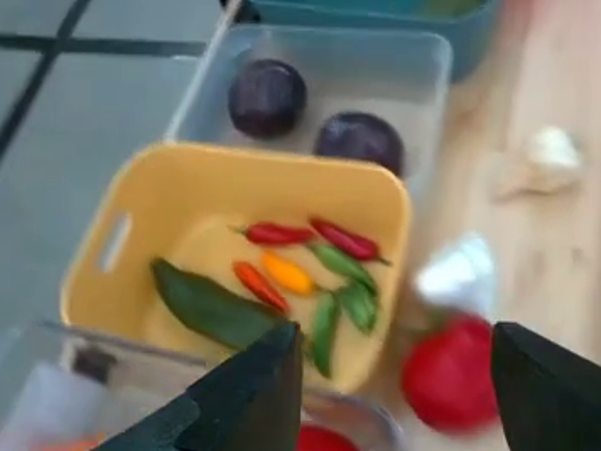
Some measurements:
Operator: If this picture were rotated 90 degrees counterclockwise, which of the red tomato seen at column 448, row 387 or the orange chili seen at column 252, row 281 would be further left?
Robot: the orange chili
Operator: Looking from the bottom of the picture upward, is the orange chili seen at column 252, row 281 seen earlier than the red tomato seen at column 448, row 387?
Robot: no
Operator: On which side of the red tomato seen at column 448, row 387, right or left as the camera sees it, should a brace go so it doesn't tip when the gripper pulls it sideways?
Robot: left
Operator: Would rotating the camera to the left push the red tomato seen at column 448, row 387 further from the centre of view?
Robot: yes
